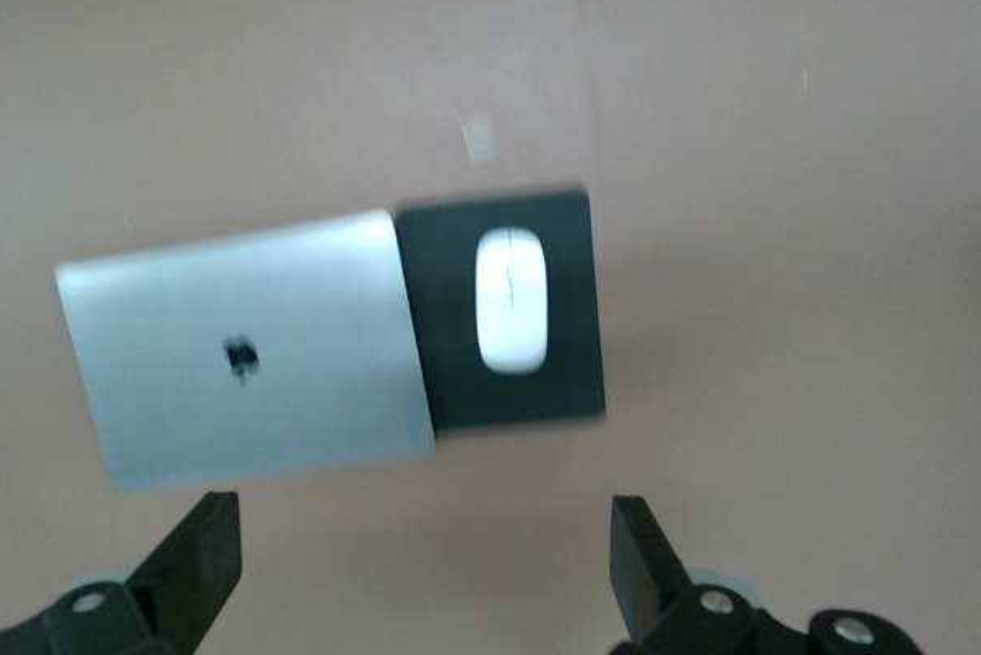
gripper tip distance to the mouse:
37.6 centimeters
